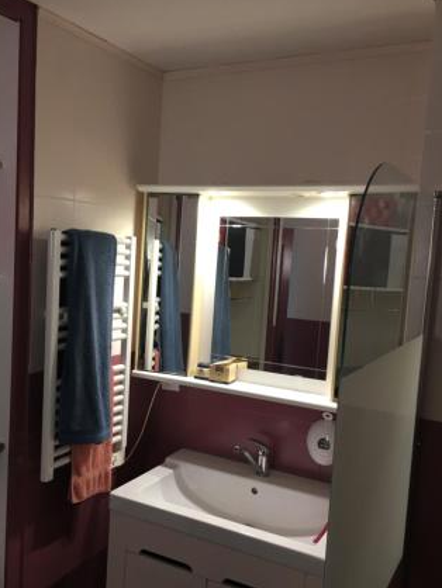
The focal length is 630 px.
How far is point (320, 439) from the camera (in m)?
2.150
